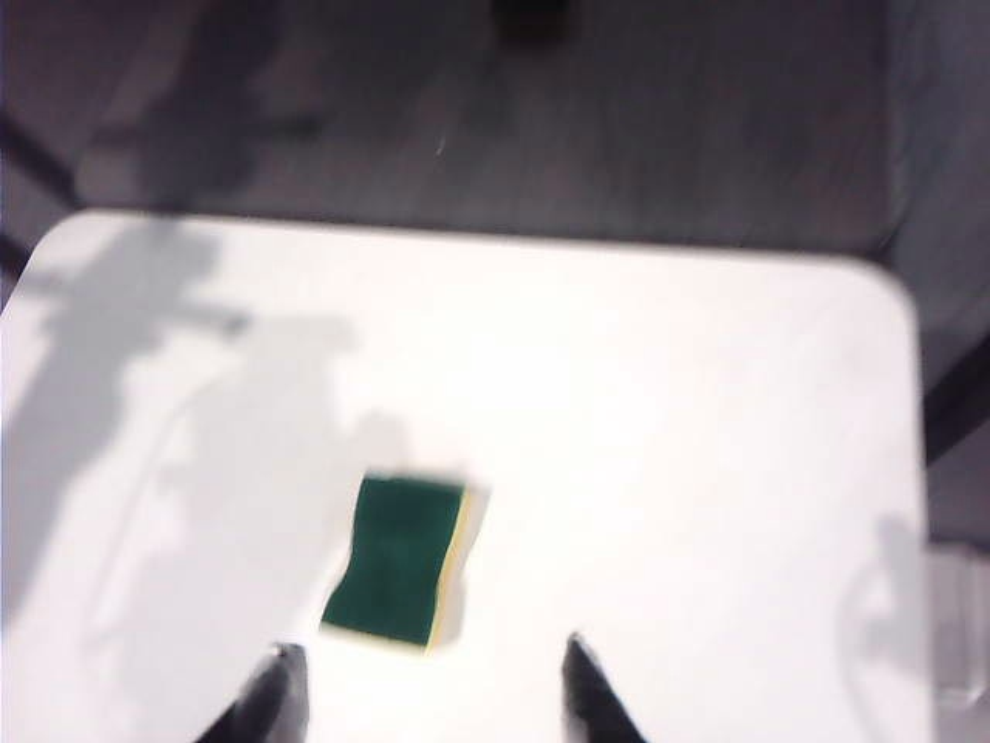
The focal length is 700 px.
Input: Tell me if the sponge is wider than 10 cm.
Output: no
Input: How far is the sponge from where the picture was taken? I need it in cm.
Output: 44
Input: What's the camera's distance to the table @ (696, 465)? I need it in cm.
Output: 46
